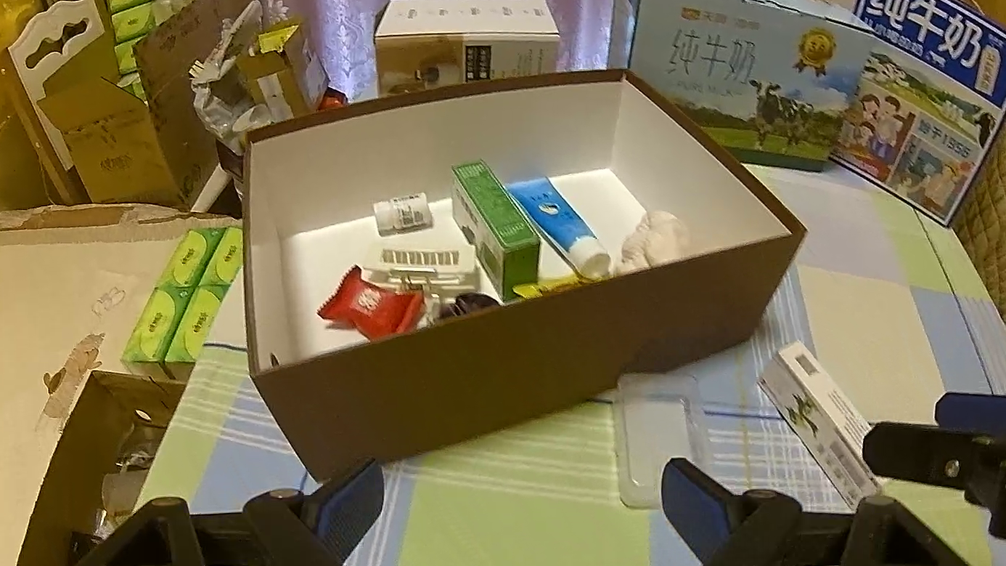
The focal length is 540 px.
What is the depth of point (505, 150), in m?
0.480
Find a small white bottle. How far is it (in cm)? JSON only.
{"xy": [402, 216], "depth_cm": 45.2}
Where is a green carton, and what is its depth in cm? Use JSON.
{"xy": [495, 219], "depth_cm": 39.7}
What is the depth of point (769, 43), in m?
0.456
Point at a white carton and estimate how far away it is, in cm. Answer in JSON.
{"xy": [822, 426], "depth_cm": 33.1}
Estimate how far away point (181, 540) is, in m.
0.073
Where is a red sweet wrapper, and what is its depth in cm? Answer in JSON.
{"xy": [368, 306], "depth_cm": 38.1}
